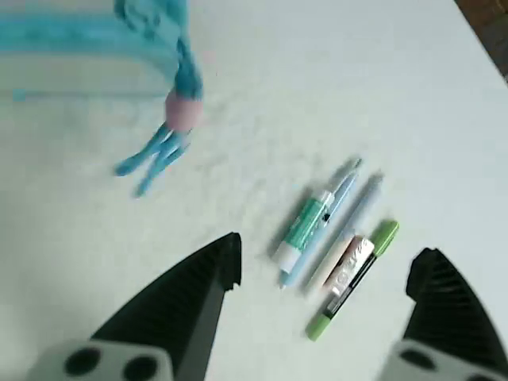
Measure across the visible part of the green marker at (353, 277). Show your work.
True size: about 14.3 cm
Opposite edges: (310, 339), (394, 220)
Size in pixels = sqrt((394 - 310)^2 + (339 - 220)^2) = 146 px
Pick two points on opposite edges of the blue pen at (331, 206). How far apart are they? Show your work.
True size: about 15.0 cm
Opposite edges: (281, 289), (360, 158)
Size in pixels = sqrt((360 - 281)^2 + (289 - 158)^2) = 153 px
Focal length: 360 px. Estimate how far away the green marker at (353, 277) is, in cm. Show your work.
Depth = focal length * true size / size in pixels = 360 * 14.3 / 146 = 35.3 cm
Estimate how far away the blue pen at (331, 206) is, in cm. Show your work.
Depth = focal length * true size / size in pixels = 360 * 15.0 / 153 = 35.3 cm
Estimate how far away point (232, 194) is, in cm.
32.3
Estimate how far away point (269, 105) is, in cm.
33.7
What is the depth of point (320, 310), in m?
0.343
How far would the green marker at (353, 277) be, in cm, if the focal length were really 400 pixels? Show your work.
Depth = focal length * true size / size in pixels = 400 * 14.3 / 146 = 39.2 cm
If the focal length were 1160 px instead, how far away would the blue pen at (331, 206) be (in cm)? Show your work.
Depth = focal length * true size / size in pixels = 1160 * 15.0 / 153 = 113.7 cm
